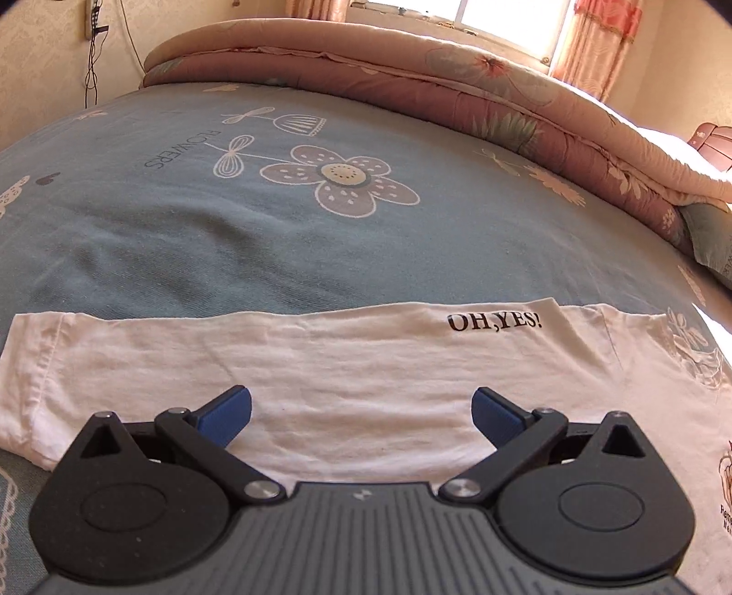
[request] How much farther than the spot at pixel (225, 564) is the spot at pixel (99, 169) from the camera? I need it in centimeters. Answer in a sentence.
[reply] The spot at pixel (99, 169) is farther by 25.6 cm.
[request] Quick check: how far is the spot at pixel (225, 564) from the spot at pixel (228, 291)? I need it in centimeters. Tell me briefly.
[reply] Around 19.4 cm, point to point.
[request] How distant is the spot at pixel (297, 369) from the spot at pixel (99, 169)? I need it in centimeters. Tell me briefly.
[reply] Around 36.4 cm, point to point.
[request] From this vantage point, how far off is the spot at pixel (297, 369)? I need it in centimeters. Tell me briefly.
[reply] Estimated at 17.9 cm.
[request] From the camera's point of view, is the spot at pixel (363, 163) or the spot at pixel (367, 373) farther away? Answer in a sentence.
[reply] The spot at pixel (363, 163) is further.
[request] closer one? the spot at pixel (371, 276) / the spot at pixel (228, 291)
Tell me briefly.
[reply] Closer: the spot at pixel (228, 291)
